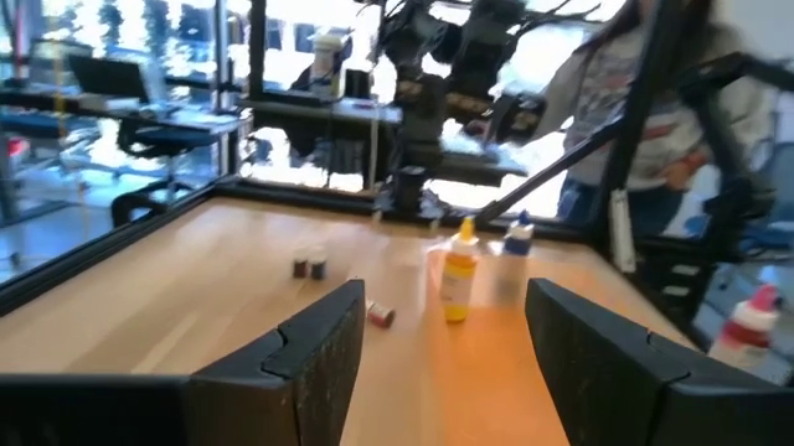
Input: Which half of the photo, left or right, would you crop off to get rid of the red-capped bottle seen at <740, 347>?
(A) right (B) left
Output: A
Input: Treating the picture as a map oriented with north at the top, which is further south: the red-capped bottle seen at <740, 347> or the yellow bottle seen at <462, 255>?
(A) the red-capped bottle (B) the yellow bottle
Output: A
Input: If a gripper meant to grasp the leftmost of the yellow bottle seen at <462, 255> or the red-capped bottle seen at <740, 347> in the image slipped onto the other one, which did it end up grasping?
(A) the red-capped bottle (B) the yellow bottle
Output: A
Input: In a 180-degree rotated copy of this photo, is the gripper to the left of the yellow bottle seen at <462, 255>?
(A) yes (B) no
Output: B
